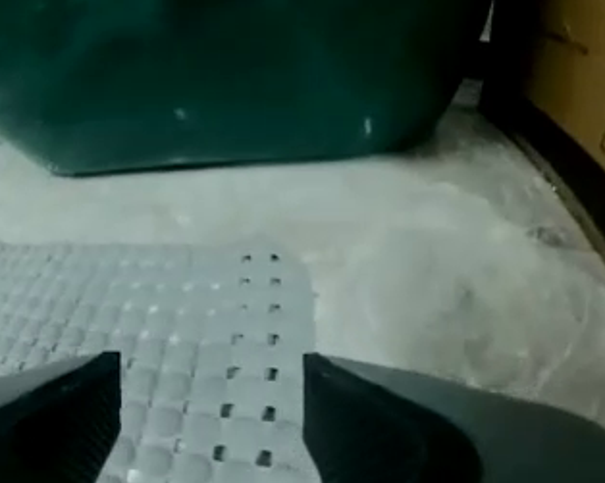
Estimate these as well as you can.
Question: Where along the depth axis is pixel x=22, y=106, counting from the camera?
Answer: ~10.5 inches

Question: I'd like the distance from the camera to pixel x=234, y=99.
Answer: ~12.5 inches

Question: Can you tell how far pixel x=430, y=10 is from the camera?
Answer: ~10.3 inches

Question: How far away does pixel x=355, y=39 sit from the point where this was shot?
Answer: ~10.9 inches

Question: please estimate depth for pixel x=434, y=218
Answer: ~13.0 inches

